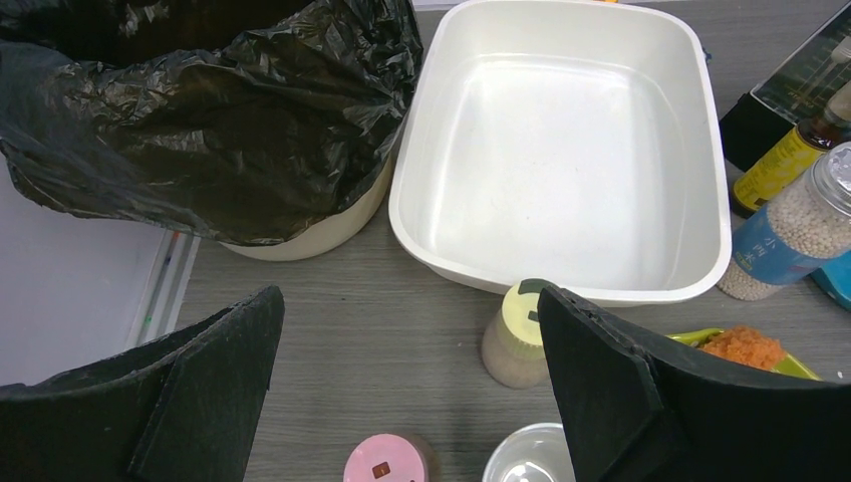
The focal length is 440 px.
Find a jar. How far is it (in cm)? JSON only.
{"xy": [793, 236], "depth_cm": 31.1}
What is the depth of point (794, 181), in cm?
30.8
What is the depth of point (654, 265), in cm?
40.2
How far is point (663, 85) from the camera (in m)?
0.48
